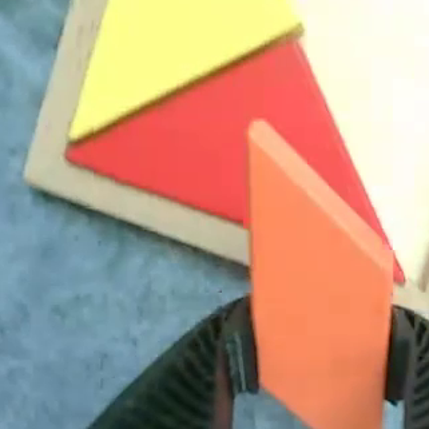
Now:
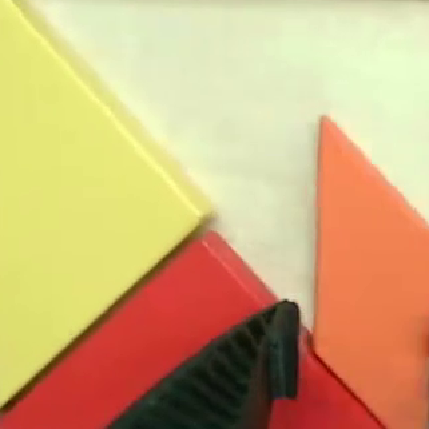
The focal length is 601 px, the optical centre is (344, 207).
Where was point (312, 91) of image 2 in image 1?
out of view
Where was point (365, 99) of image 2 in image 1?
out of view
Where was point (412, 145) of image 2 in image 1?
out of view
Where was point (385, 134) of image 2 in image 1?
out of view
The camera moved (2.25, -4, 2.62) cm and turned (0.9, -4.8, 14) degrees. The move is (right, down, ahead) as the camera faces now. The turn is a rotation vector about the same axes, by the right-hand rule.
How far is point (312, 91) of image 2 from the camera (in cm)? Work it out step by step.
Match in image 1: out of view, so can't triangulate
Depth by eye ≈ 12.4 cm
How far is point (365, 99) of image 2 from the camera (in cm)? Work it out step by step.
Match in image 1: out of view, so can't triangulate
Depth by eye ≈ 12.3 cm
